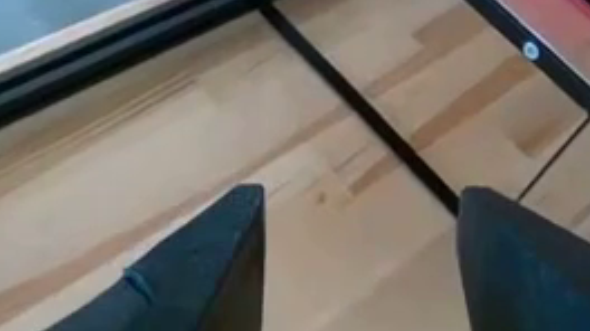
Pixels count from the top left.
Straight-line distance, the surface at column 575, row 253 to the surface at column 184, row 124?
~34.3 centimeters.
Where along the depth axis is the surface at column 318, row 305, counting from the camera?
~37.0 centimeters.
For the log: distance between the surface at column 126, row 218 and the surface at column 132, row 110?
~6.7 centimeters.
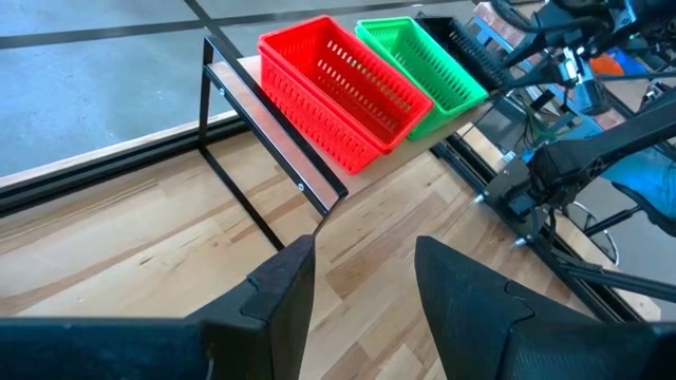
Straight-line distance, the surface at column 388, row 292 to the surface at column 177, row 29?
~198.3 centimeters.
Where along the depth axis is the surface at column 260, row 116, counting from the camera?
~33.2 centimeters.
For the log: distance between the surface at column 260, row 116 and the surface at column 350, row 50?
~11.1 centimeters.
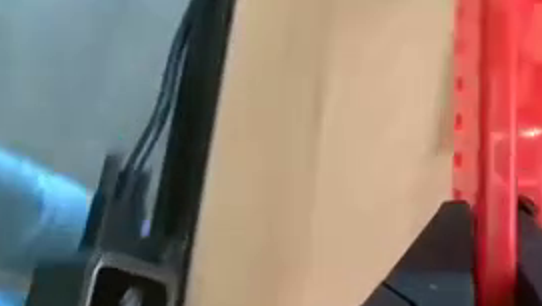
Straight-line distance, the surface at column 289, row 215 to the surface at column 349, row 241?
~2.9 centimeters.
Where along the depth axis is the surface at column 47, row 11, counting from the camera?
~161.3 centimeters.
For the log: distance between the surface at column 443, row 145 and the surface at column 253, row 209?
~8.4 centimeters.
